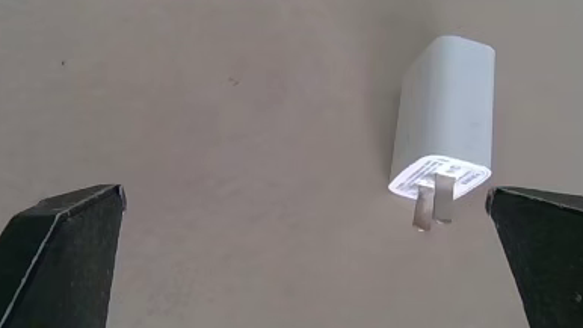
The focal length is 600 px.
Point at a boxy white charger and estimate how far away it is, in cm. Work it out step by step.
Position in the image: (443, 138)
Opposite edges: (435, 221), (455, 36)
Apparent size = √((455 − 435)² + (221 − 36)²) = 186 px
Physical size ≈ 6.6 cm
Distance = focal length × physical size / apparent size = 600 × 6.6 / 186 = 21.3 cm
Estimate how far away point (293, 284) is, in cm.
20.7
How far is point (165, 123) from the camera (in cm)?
21.8
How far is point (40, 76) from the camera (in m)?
0.214
